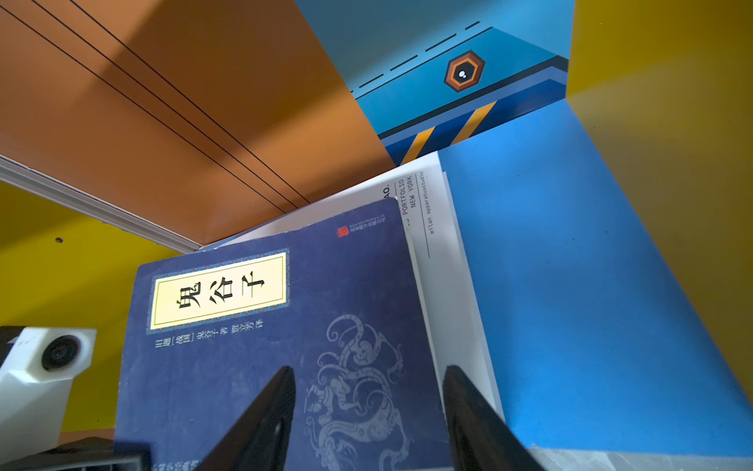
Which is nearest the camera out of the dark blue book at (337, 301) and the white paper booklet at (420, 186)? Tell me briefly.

The dark blue book.

